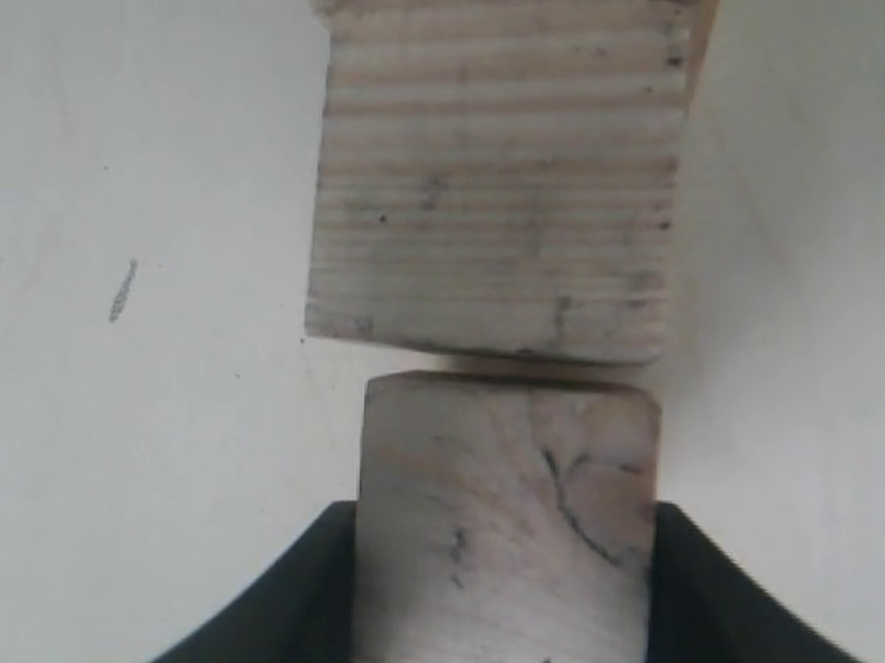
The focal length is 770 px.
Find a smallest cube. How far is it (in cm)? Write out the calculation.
Pixel: (504, 518)
Opposite edges: (357, 519), (652, 540)
Apparent size = sqrt((652 - 357)^2 + (540 - 519)^2) = 296 px
Physical size: about 3.7 cm
Depth = focal length * physical size / apparent size = 770 * 3.7 / 296 = 9.6 cm
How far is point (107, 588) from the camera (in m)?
0.162
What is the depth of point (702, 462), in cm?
14.5
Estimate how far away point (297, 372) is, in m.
0.159
